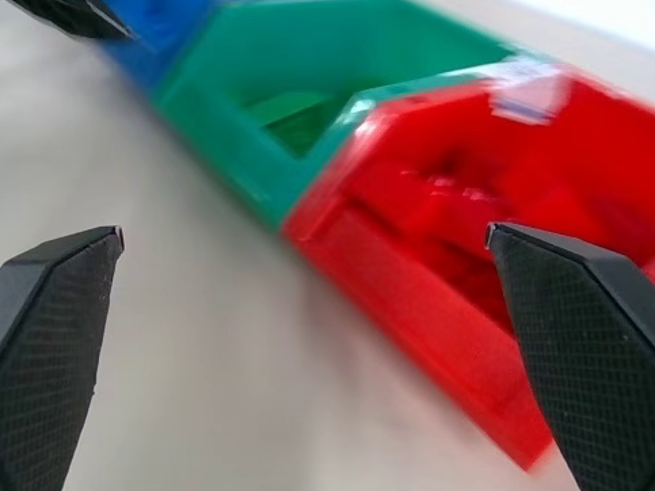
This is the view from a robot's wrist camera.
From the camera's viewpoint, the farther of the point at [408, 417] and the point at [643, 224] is the point at [643, 224].
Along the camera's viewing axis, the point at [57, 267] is 72 mm out.
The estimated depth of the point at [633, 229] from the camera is 258 mm.
